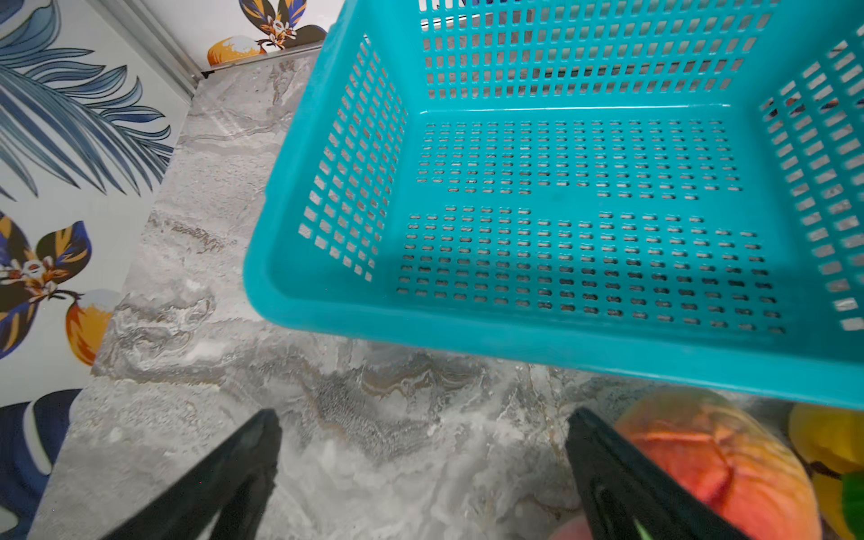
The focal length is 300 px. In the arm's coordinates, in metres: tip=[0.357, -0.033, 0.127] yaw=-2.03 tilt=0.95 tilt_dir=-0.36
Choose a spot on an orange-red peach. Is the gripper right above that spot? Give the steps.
Orange-red peach: pixel (716, 462)
Spot straight below the gripper: (451, 422)
Gap right in the image ≈ 0.111 m
Gap up in the image ≈ -0.013 m
Image right, in the arm's axes = (cos(yaw), sin(yaw)) = (cos(-2.03), sin(-2.03)) = (-0.443, -0.896)
Image up, in the arm's axes = (-sin(yaw), cos(yaw)) = (0.896, -0.443)
Move = gap right × image right + gap up × image up = 0.111 × (-0.443, -0.896) + (-0.013) × (0.896, -0.443) = (-0.061, -0.094) m
Goal = tip + move = (0.357, -0.033) + (-0.061, -0.094) = (0.296, -0.127) m
Length of the move = √((-0.061)² + (-0.094)²) = 0.112 m
Lined up (within 0.02 m)? 0.112 ≥ 0.02, so no
